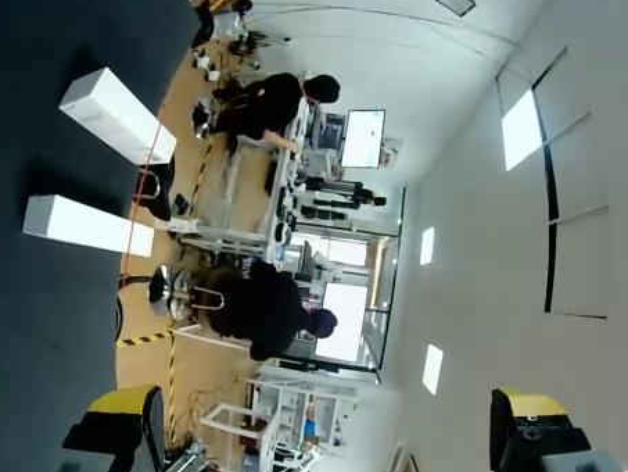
Say the depth of the point at [397, 95]. Answer: 10.6 feet
how far is it the point at [398, 288] to the point at [211, 403] Answer: 14.0 feet
Guess how far the point at [473, 68] is from the lens. Answer: 7.8 feet
please estimate depth for the point at [398, 288] Answer: 18.9 feet
Which one is deeper in the image, the point at [334, 217] or the point at [264, 342]? Answer: the point at [334, 217]
How far are the point at [397, 95] and the point at [473, 68] from each other? Answer: 3.5 feet
Which is more close to camera, the point at [552, 285] or the point at [211, 403]? Answer: the point at [552, 285]
Q: distance between the point at [552, 285] and the point at [264, 342]? Answer: 6.1 feet
